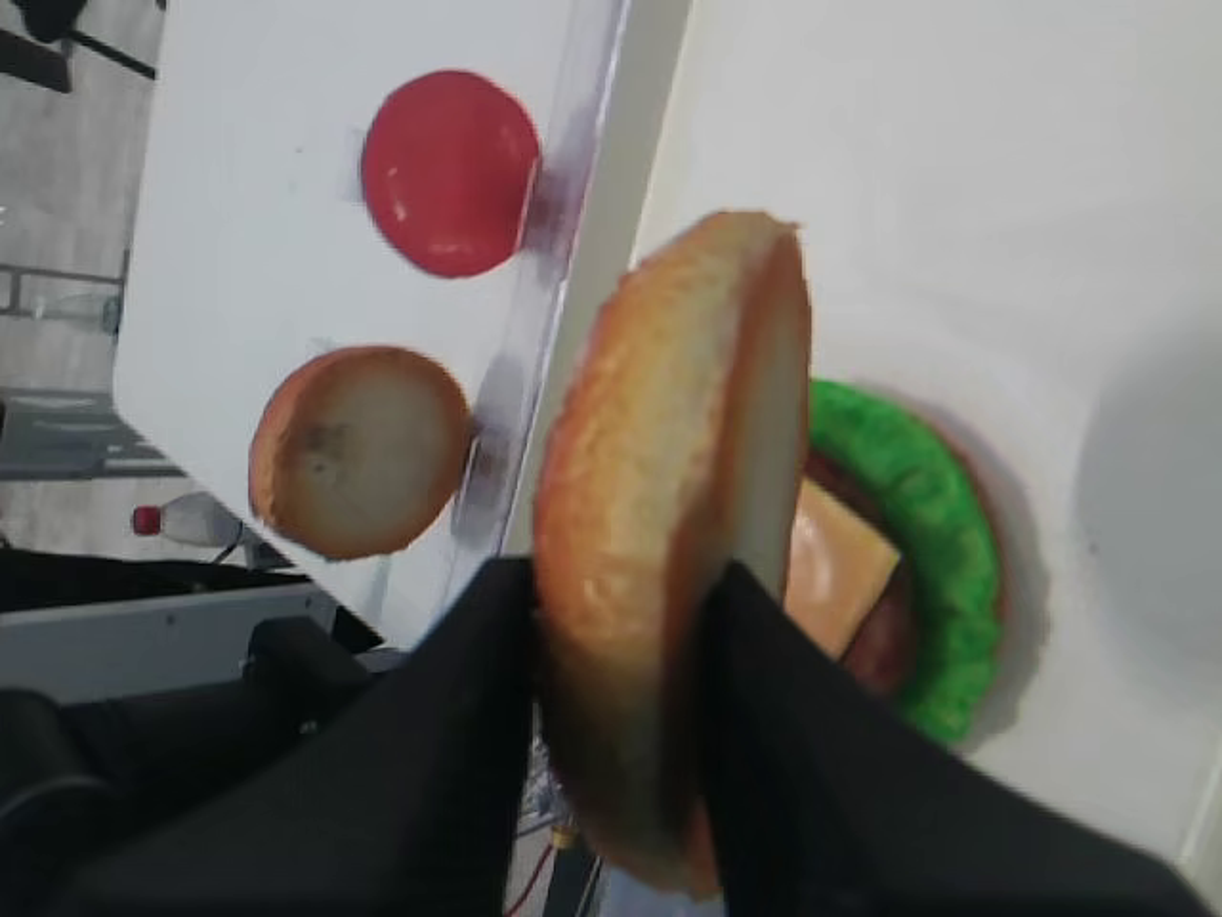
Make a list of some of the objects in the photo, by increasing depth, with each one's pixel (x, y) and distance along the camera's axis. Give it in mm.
- cheese slice: [841, 566], 246 mm
- brown burger patty: [883, 650], 251 mm
- green lettuce ring: [930, 507], 259 mm
- clear plastic bottle: [191, 518], 1017 mm

